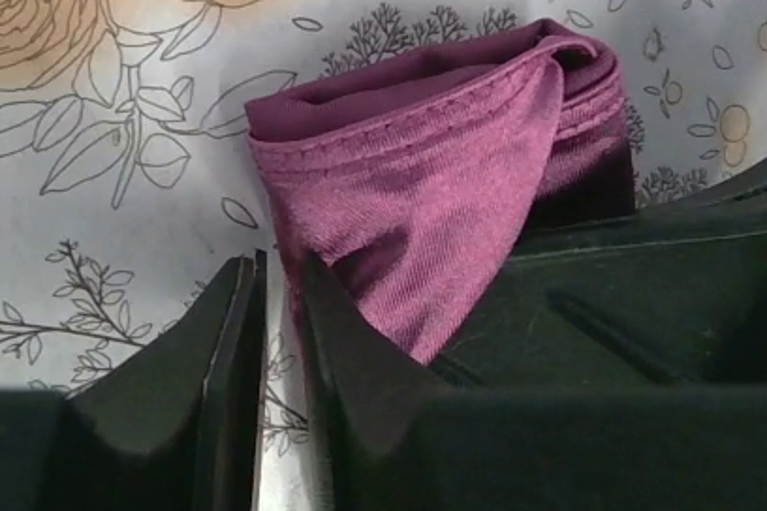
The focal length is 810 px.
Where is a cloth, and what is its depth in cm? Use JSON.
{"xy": [416, 147], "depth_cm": 13.4}
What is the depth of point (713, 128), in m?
0.201
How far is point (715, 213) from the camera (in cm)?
14.0
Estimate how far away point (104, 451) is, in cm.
4.2
